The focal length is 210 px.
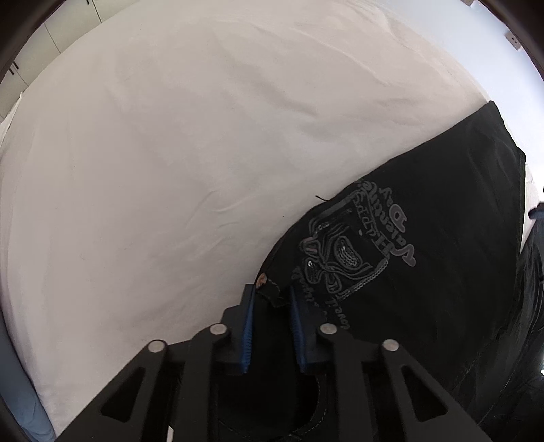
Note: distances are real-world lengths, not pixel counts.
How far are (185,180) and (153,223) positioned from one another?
0.037 meters

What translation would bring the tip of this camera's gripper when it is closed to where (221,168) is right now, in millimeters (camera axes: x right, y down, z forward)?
(-32, -80, 2)

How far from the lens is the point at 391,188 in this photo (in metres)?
0.125

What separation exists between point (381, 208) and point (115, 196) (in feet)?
0.621

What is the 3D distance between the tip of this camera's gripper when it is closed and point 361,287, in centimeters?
5.9

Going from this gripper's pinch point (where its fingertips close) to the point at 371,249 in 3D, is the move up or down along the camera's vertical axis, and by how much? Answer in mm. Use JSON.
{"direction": "up", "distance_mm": 26}

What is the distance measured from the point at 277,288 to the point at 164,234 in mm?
82

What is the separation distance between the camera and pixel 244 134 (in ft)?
0.434

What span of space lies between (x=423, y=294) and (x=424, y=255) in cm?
2.9

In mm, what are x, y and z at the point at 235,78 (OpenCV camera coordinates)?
(-28, -131, 137)

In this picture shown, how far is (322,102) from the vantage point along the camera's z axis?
0.142m

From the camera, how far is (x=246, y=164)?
13.4 cm

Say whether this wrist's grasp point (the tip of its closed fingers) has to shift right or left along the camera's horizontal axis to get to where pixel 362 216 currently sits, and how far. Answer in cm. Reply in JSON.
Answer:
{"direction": "right", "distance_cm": 5.8}

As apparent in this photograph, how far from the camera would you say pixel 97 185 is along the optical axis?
0.400 feet

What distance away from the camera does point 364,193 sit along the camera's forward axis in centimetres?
12.3

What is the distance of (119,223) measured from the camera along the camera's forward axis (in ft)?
0.404

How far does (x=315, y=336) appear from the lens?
0.069 metres

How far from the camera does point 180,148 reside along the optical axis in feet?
0.428

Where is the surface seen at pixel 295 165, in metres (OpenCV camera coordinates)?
(0.019, -0.049, 0.138)

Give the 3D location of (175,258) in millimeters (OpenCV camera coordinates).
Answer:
(-61, 15, 127)

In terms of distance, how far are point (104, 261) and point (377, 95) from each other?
28.0cm

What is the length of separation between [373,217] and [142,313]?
0.169 meters
